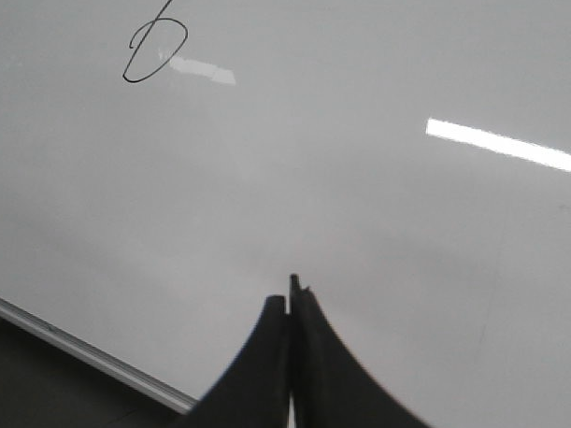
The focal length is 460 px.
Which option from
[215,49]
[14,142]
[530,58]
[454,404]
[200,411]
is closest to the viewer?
[200,411]

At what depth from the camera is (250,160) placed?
363 millimetres

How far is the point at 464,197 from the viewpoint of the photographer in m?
0.311

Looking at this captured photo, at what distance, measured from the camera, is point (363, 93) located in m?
0.331

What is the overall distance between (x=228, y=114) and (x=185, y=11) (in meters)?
0.093

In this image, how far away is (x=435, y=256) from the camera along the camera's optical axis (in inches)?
12.56

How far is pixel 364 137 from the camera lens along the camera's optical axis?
332mm

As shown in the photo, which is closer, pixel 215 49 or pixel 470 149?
pixel 470 149

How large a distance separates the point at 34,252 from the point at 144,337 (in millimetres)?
144

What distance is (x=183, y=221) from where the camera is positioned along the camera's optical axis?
38.8 cm

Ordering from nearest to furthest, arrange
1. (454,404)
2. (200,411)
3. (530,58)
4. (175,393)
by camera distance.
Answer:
1. (200,411)
2. (530,58)
3. (454,404)
4. (175,393)

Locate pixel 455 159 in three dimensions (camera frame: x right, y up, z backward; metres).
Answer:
(0.115, 0.037, -0.312)

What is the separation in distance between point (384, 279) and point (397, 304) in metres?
0.019

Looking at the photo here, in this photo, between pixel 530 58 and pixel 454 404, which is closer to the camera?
pixel 530 58

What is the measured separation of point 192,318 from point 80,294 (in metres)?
0.122

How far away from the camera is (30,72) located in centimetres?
43.3

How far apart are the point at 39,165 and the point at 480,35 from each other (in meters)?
0.393

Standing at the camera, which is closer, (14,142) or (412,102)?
(412,102)

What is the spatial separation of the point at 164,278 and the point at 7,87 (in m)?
0.247

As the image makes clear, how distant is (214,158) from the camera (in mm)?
374

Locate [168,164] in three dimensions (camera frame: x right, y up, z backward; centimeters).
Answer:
(-9.9, 4.2, -39.0)

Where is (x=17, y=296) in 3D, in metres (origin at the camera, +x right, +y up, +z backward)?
(-0.267, -0.082, -0.463)

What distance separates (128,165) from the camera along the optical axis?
404 mm
